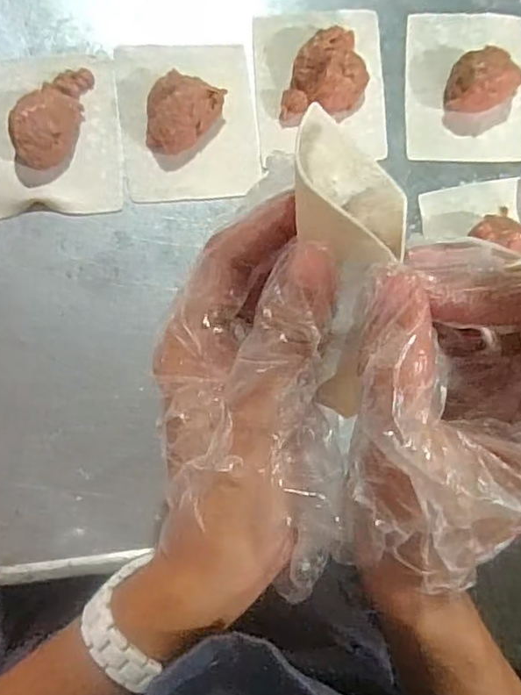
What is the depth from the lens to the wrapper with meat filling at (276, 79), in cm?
31.6
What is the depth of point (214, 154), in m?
0.295
